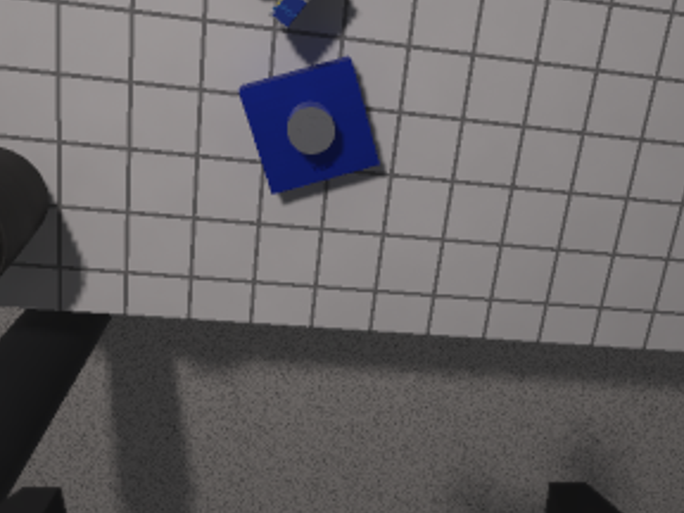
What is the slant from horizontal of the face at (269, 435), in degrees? 0 degrees
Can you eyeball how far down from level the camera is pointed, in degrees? 69 degrees
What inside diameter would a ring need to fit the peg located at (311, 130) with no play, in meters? 0.03 m
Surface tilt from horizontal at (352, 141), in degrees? 0 degrees
